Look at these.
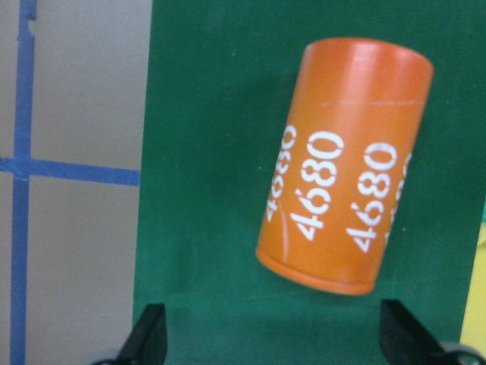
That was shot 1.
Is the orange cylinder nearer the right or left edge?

right

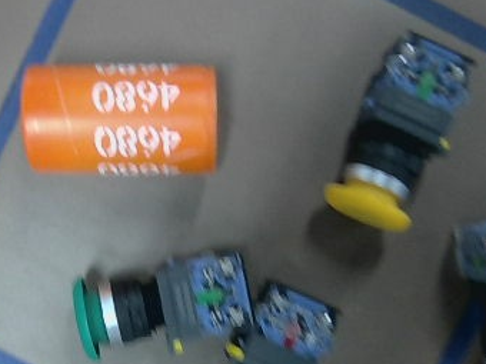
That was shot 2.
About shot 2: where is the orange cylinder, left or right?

left

